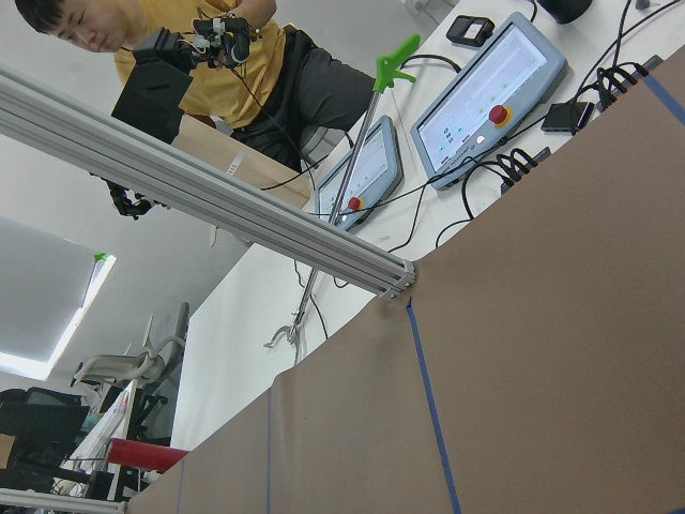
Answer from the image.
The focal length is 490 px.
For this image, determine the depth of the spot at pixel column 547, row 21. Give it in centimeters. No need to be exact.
roughly 87 cm
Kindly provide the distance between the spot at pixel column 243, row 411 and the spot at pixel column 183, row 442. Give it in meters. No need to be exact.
roughly 0.59 m
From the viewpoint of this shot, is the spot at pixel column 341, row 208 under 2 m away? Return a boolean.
true
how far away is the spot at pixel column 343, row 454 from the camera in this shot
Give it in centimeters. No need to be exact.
roughly 73 cm
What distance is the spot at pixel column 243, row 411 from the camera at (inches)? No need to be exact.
roughly 41 in
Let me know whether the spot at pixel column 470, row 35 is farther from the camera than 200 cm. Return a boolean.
false
